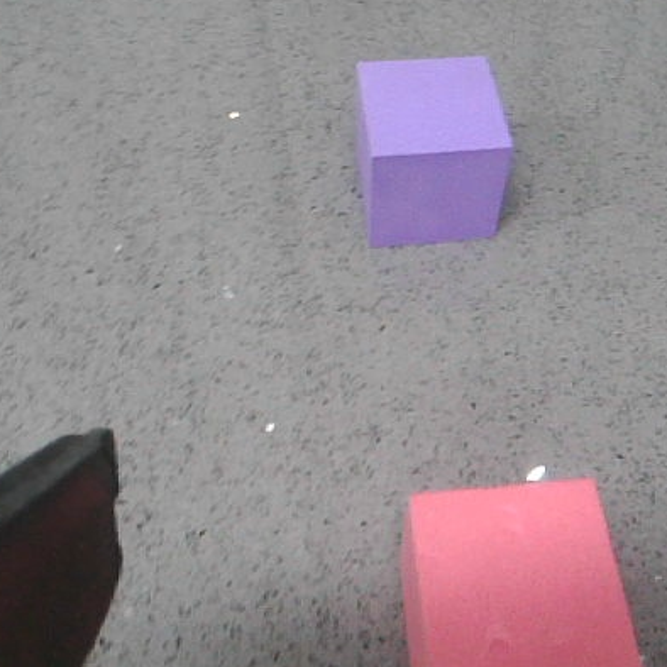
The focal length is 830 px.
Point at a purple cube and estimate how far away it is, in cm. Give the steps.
Pixel: (435, 143)
Opposite edges: (430, 60), (439, 241)
Apparent size = sqrt((439 - 430)**2 + (241 - 60)**2) = 181 px
True size ~ 8.1 cm
Depth = focal length * true size / apparent size = 830 * 8.1 / 181 = 37.1 cm
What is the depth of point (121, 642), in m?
0.283
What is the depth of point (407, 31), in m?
0.485
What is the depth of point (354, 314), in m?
0.366
